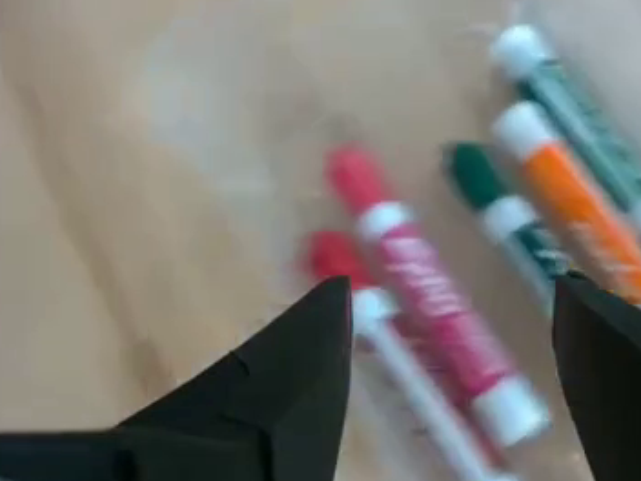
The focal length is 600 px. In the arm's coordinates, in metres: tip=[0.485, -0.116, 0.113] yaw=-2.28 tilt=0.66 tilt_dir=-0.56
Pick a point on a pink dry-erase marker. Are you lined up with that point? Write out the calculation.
Pink dry-erase marker: at (508, 409)
Where the gripper would land if it went straight down: (470, 341)
Offset right in the picture ≈ 0.012 m
Offset up in the picture ≈ -0.021 m
Picture right, in the arm's axes = (cos(yaw), sin(yaw)) = (cos(-2.28), sin(-2.28)) = (-0.651, -0.759)
Picture up, in the arm's axes = (-sin(yaw), cos(yaw)) = (0.759, -0.651)
Move = offset right * picture right + offset up * picture up = 0.012 * (-0.651, -0.759) + (-0.021) * (0.759, -0.651) = (-0.024, 0.005) m
Target = tip + move = (0.485, -0.116) + (-0.024, 0.005) = (0.461, -0.111) m
Distance to move = sqrt((-0.024)^2 + 0.005^2) = 0.025 m
Lined up (within 0.02 m)? 0.025 >= 0.02, so no
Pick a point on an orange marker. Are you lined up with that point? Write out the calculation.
Orange marker: at (574, 199)
Where the gripper would land if it went straight down: (470, 341)
Offset right in the picture ≈ 0.038 m
Offset up in the picture ≈ 0.048 m
Picture right, in the arm's axes = (cos(yaw), sin(yaw)) = (cos(-2.28), sin(-2.28)) = (-0.651, -0.759)
Picture up, in the arm's axes = (-sin(yaw), cos(yaw)) = (0.759, -0.651)
Move = offset right * picture right + offset up * picture up = 0.038 * (-0.651, -0.759) + 0.048 * (0.759, -0.651) = (0.012, -0.060) m
Target = tip + move = (0.485, -0.116) + (0.012, -0.060) = (0.497, -0.176) m
Distance to move = sqrt(0.012^2 + (-0.060)^2) = 0.061 m
Lined up (within 0.02 m)? 0.061 >= 0.02, so no
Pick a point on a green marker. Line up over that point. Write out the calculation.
Green marker: at (521, 53)
Where the gripper would land if it went straight down: (470, 341)
Offset right in the picture ≈ 0.024 m
Offset up in the picture ≈ 0.115 m
Picture right, in the arm's axes = (cos(yaw), sin(yaw)) = (cos(-2.28), sin(-2.28)) = (-0.651, -0.759)
Picture up, in the arm's axes = (-sin(yaw), cos(yaw)) = (0.759, -0.651)
Move = offset right * picture right + offset up * picture up = 0.024 * (-0.651, -0.759) + 0.115 * (0.759, -0.651) = (0.072, -0.093) m
Target = tip + move = (0.485, -0.116) + (0.072, -0.093) = (0.557, -0.209) m
Distance to move = sqrt(0.072^2 + (-0.093)^2) = 0.118 m
Lined up to begin with (within 0.02 m)? 0.118 >= 0.02, so no
